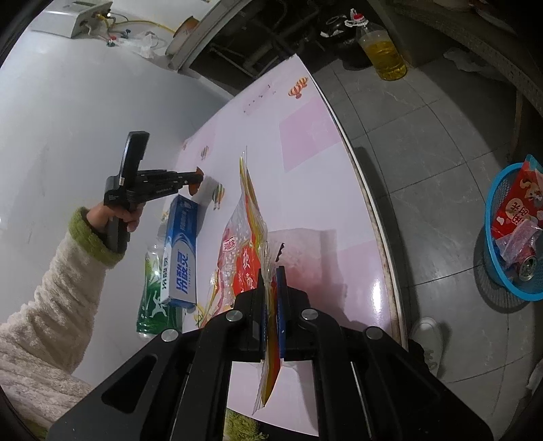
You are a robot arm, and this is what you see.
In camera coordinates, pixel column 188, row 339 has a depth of 0.069 metres.
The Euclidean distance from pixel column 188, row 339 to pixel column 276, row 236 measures 0.137 metres.
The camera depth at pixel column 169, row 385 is 0.045 metres.
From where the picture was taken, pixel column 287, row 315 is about 0.079 metres away.
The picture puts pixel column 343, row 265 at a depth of 0.137 metres.
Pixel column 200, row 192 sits 0.397 metres from the camera.
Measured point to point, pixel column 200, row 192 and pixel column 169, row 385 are 0.384 metres apart.
